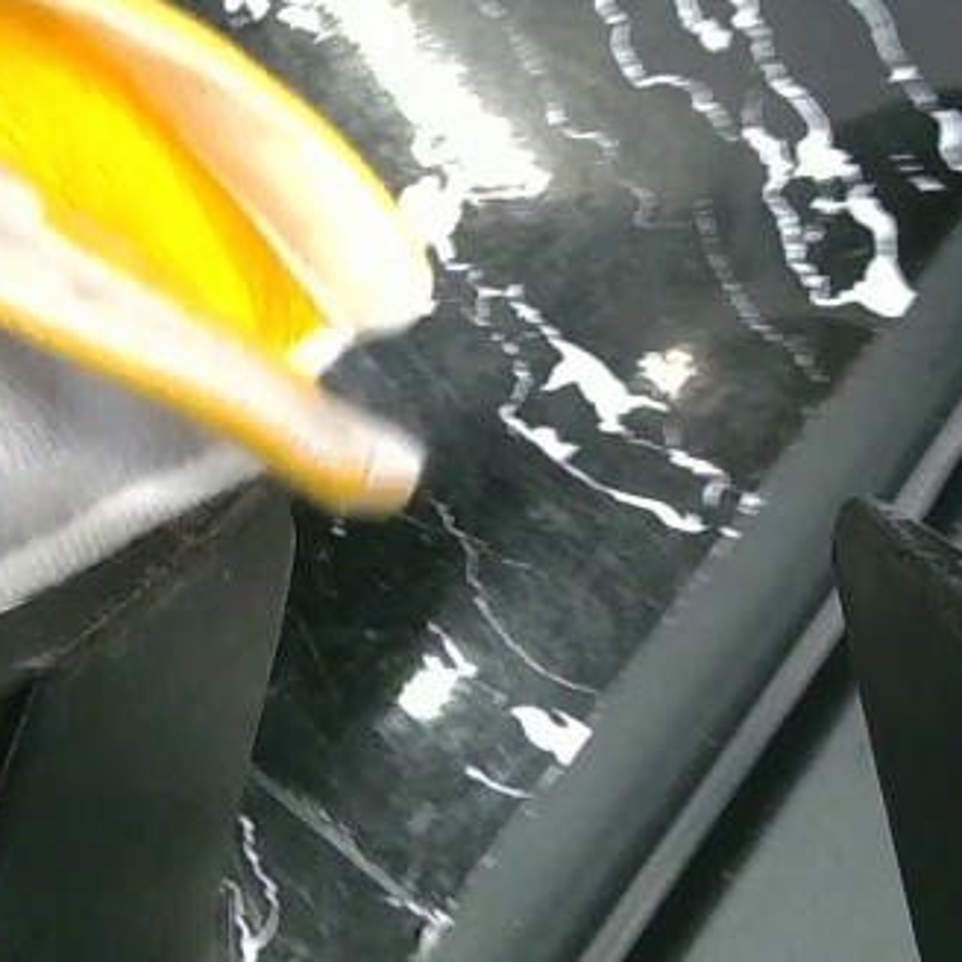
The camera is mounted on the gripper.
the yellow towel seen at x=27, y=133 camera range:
14.4 cm
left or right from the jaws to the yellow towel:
left
